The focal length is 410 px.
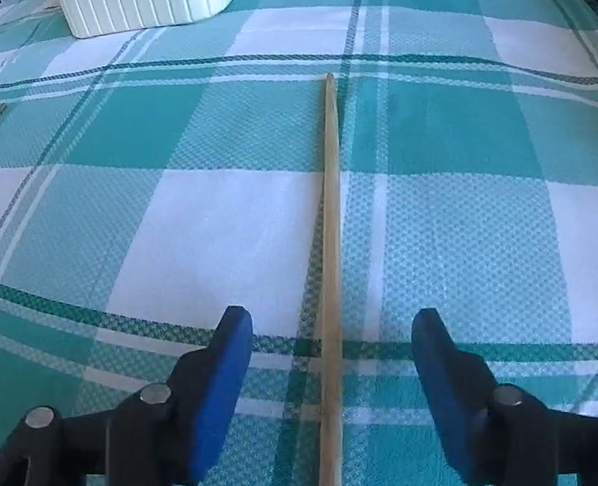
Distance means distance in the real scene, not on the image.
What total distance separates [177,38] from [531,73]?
246 millimetres

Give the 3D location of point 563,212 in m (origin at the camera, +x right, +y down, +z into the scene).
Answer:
(0.114, -0.011, 0.149)

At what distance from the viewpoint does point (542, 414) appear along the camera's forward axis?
2.57 inches

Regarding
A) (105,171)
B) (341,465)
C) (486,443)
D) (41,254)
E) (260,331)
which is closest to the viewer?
(486,443)

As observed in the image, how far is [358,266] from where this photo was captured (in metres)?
0.15

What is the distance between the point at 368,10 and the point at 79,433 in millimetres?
299

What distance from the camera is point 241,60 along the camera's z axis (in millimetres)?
234

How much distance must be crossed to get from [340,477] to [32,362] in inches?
4.96

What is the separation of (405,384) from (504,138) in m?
0.13

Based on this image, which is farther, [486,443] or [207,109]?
[207,109]

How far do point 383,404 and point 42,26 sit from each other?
0.47 metres

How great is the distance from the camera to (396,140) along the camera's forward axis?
18.3cm

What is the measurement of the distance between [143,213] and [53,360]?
7.7cm

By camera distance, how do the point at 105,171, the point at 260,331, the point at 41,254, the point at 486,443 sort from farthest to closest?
the point at 105,171
the point at 41,254
the point at 260,331
the point at 486,443

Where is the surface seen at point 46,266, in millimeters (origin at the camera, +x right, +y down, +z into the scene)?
(-116, 13, 162)

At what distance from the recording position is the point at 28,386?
13.1 cm

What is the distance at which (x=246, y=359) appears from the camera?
4.32 inches

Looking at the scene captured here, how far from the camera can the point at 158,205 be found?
0.18 metres

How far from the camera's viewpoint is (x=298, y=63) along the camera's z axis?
0.23 metres

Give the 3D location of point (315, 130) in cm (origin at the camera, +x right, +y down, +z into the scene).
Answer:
(0.8, -5.4, 19.3)

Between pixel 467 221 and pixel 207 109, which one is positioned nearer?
pixel 467 221

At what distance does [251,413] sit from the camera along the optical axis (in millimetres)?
124
